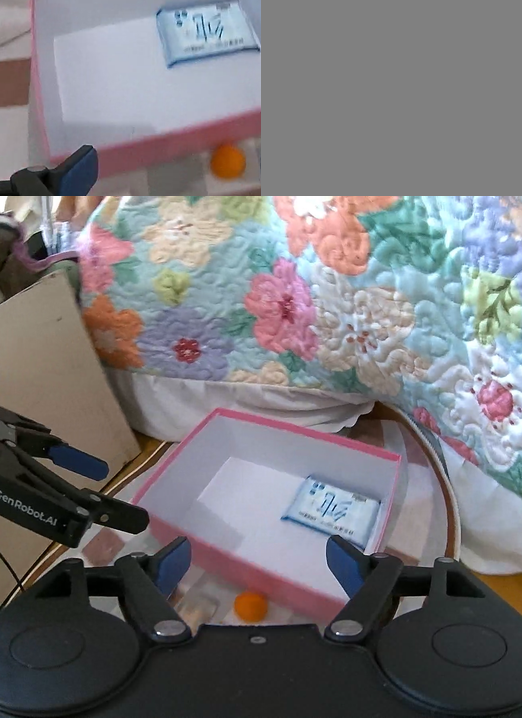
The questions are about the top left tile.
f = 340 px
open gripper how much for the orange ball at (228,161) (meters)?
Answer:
It measures about 0.038 meters.
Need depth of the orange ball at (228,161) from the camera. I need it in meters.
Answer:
Depth: 0.333 meters.
